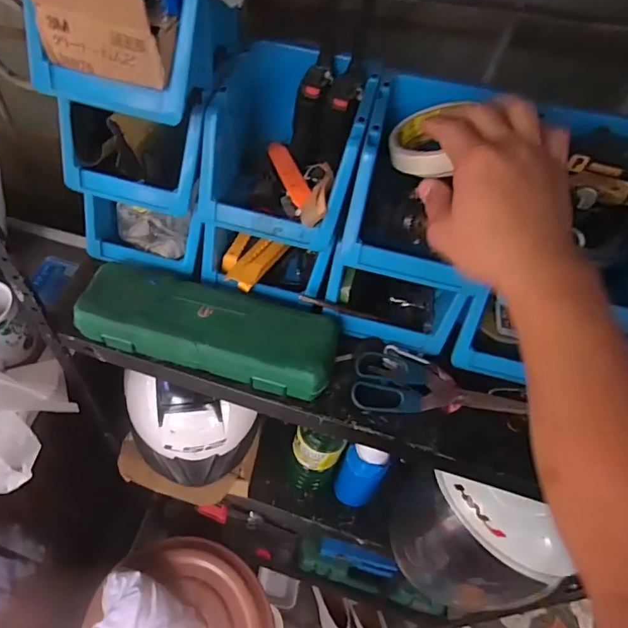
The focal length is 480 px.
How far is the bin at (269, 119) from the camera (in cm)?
48.8
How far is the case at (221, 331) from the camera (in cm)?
53.5
